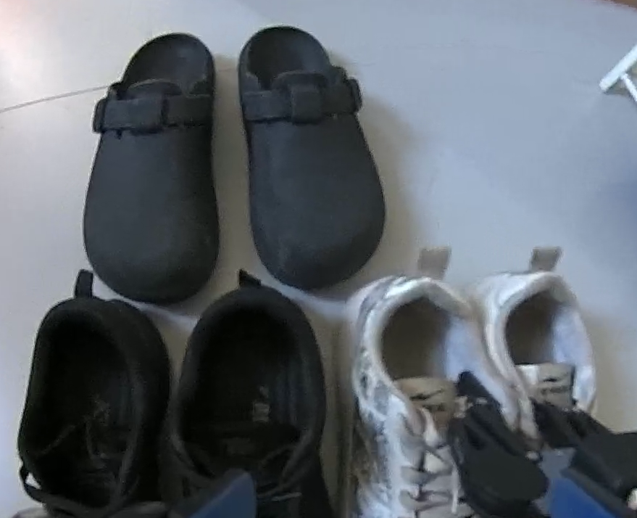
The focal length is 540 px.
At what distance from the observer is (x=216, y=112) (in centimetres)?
51.9

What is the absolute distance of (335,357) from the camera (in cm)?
42.7

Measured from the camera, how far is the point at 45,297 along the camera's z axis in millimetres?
428

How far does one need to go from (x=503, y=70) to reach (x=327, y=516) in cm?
53.5

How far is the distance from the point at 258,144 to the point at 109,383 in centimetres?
22.0

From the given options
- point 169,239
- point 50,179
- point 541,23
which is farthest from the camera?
point 541,23

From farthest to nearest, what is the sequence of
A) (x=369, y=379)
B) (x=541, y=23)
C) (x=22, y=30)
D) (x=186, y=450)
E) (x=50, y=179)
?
(x=541, y=23), (x=22, y=30), (x=50, y=179), (x=369, y=379), (x=186, y=450)

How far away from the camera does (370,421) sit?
0.33 meters

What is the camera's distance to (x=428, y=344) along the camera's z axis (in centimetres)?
37.0

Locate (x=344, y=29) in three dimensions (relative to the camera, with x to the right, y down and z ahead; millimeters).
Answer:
(22, -273, 594)

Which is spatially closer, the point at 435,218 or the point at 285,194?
the point at 285,194

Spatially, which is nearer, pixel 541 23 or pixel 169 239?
pixel 169 239

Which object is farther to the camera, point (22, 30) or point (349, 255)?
point (22, 30)

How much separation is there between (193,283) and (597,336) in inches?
14.82

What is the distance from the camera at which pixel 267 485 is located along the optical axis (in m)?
0.29

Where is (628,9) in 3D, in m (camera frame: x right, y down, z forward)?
(0.498, -0.455, 0.733)

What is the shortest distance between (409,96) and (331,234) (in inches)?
9.20

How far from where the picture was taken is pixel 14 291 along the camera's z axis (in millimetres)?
427

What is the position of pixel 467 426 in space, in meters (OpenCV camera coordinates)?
(0.088, 0.099, 0.300)

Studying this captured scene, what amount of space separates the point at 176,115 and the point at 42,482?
0.923 ft

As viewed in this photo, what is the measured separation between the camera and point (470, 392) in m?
0.34

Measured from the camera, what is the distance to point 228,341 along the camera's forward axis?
359mm

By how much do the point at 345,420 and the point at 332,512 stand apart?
0.07 meters
